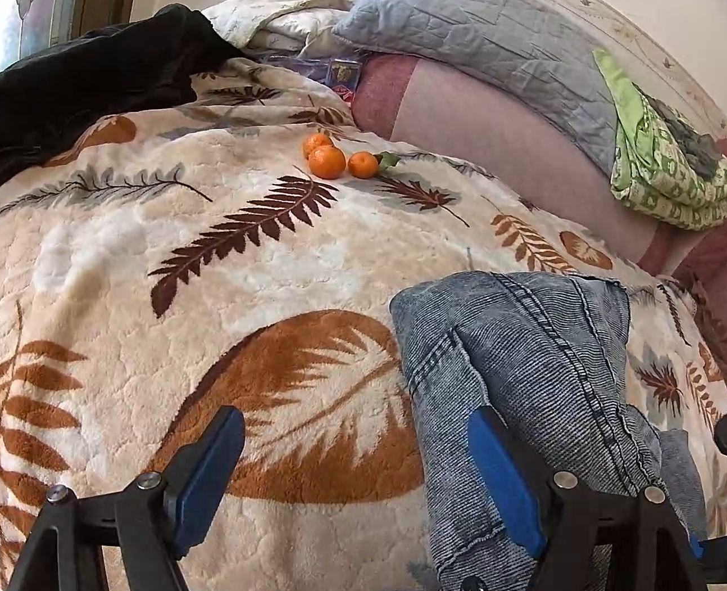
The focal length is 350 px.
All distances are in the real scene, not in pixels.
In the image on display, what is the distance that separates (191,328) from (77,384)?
0.07 m

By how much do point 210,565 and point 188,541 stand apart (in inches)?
2.25

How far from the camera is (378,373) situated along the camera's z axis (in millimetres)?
184

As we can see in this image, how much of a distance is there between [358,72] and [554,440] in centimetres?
67.3

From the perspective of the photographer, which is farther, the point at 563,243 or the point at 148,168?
the point at 563,243

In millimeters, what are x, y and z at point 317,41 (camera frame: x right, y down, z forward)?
(-82, -487, 524)

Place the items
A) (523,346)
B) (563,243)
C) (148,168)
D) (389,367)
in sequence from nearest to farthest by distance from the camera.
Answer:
(523,346) < (389,367) < (148,168) < (563,243)

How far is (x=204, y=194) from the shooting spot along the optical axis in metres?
0.25

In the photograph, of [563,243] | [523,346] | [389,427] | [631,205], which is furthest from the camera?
[631,205]

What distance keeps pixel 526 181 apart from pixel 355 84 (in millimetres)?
377

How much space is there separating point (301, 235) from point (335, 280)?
0.176ft

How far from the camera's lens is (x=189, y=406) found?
133mm

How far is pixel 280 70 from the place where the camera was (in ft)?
1.78

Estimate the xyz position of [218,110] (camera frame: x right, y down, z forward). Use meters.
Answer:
(-0.185, -0.245, 0.377)

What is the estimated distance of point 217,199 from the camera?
260 mm

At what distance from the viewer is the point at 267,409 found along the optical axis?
147 mm

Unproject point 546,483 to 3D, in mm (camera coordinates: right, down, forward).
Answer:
(46, 46, 68)

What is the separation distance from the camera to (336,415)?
0.15 metres

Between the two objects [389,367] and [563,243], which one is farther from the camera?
[563,243]

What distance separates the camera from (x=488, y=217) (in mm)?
412

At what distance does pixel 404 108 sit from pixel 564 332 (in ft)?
1.84

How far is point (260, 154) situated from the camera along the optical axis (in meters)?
0.34
